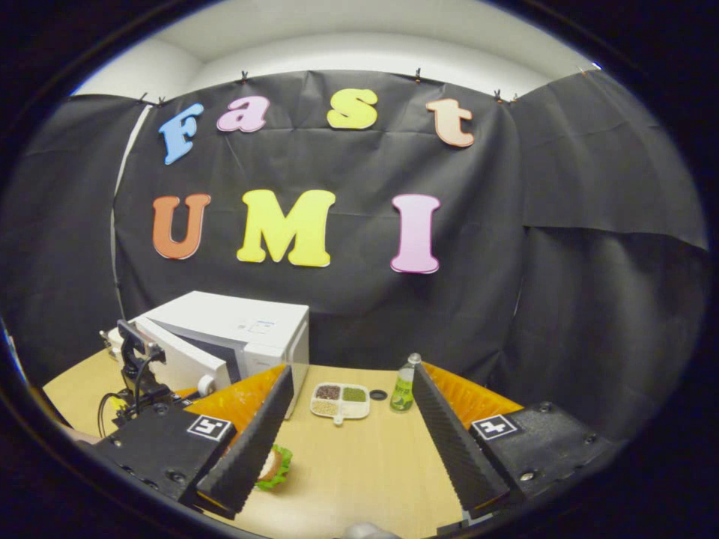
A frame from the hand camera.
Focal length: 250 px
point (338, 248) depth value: 85 cm
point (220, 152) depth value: 77 cm
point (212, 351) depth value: 44 cm
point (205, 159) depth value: 77 cm
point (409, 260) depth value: 85 cm
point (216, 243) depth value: 82 cm
